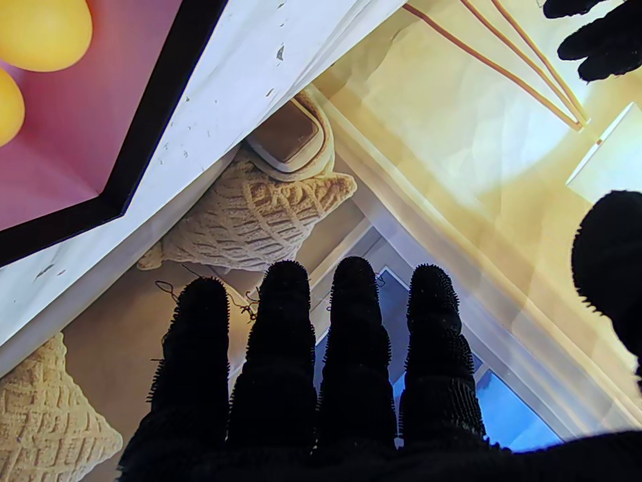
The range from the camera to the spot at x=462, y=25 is sixty-two centimetres.
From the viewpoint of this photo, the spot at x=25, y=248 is sixteen centimetres away.
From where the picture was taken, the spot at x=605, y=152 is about sixty-two centimetres away.
